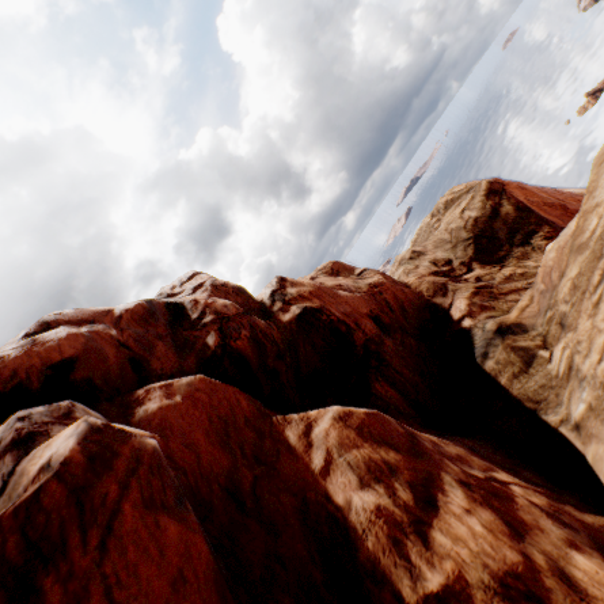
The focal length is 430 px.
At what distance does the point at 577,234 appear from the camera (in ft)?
34.5

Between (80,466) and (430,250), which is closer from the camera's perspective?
(80,466)

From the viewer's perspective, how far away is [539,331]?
12.0 meters

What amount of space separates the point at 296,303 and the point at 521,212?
1113 centimetres

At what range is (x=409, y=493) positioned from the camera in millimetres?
6663

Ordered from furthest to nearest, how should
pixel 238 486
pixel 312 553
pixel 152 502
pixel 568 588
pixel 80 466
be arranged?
pixel 238 486, pixel 312 553, pixel 568 588, pixel 152 502, pixel 80 466

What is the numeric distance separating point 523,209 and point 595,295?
33.4 feet

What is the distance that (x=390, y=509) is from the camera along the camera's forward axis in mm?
6329

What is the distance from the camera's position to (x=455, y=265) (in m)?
19.5

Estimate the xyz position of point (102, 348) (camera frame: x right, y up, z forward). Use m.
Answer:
(-4.02, -0.89, 8.94)

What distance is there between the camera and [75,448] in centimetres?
466

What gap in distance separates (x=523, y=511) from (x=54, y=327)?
9.00 metres

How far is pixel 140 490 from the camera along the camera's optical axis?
474cm

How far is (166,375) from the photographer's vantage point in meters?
10.2

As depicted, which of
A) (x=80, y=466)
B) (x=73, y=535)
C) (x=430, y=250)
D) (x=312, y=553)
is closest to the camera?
(x=73, y=535)

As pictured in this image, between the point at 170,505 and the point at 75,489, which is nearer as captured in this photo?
the point at 75,489

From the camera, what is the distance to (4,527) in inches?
154

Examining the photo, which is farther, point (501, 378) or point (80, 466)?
point (501, 378)

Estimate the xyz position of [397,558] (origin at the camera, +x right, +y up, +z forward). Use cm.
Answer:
(119, -316, 576)

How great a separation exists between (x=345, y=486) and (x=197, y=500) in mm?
2172

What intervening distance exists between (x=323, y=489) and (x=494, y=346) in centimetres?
792

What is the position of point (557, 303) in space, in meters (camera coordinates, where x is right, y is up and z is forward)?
(6.62, 0.01, 11.24)

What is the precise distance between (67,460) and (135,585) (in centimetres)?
130
